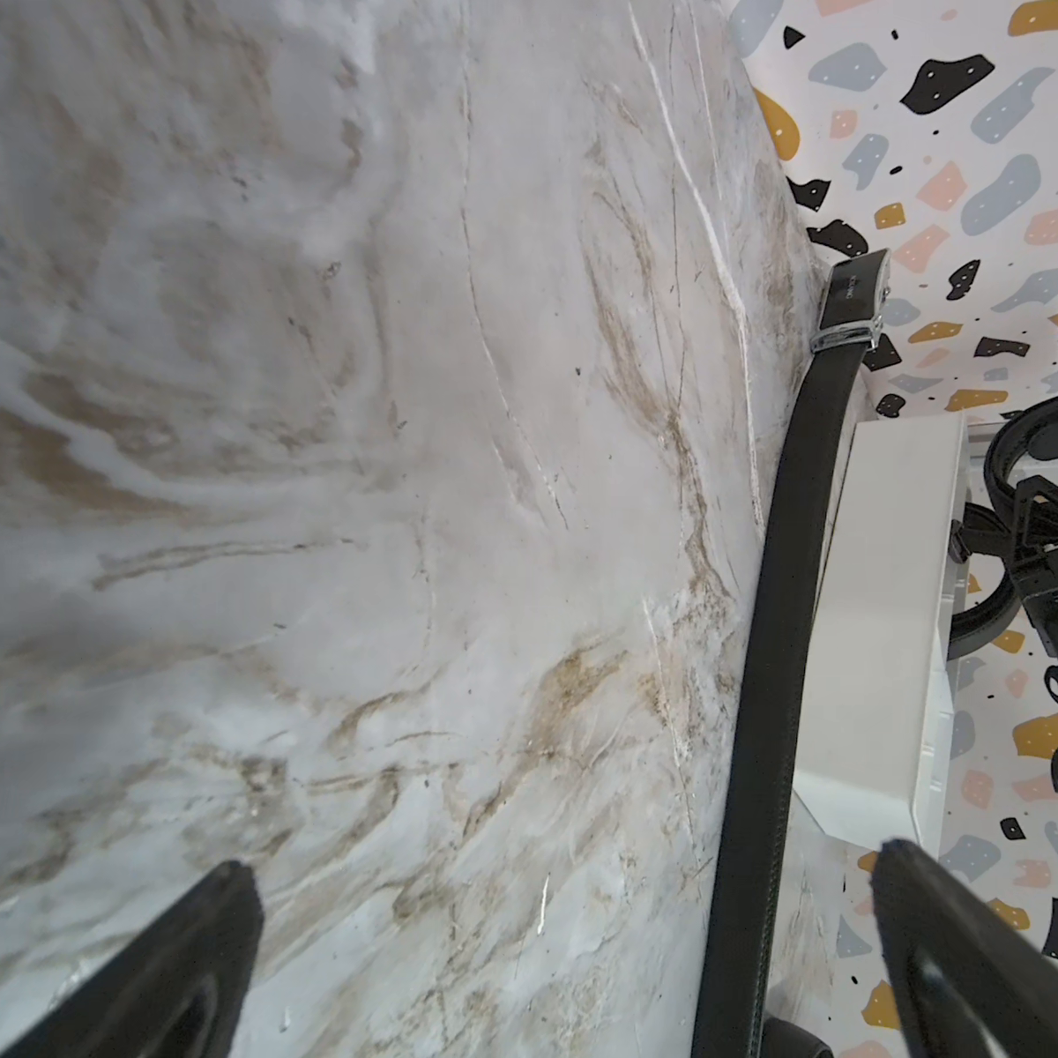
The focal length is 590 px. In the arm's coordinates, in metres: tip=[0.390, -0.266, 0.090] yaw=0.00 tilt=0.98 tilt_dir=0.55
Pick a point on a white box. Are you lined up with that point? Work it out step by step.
White box: pixel (881, 623)
Going straight down, the gripper lands at: (304, 775)
Offset right in the picture ≈ 0.398 m
Offset up in the picture ≈ -0.005 m (measured in the arm's xy plane; from this camera angle, the point appears above the landing spot)
Picture right, in the arm's axes = (cos(yaw), sin(yaw)) = (cos(0.00), sin(0.00)) = (1.000, 0.000)
Picture up, in the arm's axes = (-sin(yaw), cos(yaw)) = (0.000, 1.000)
Move = offset right × picture right + offset up × picture up = 0.398 × (1.000, 0.000) + (-0.005) × (0.000, 1.000) = (0.398, -0.005) m
Target = tip + move = (0.390, -0.266) + (0.398, -0.005) = (0.788, -0.271) m
Length of the move = √(0.398² + (-0.005)²) = 0.398 m
Lined up (within 0.02 m)? 0.398 ≥ 0.02, so no
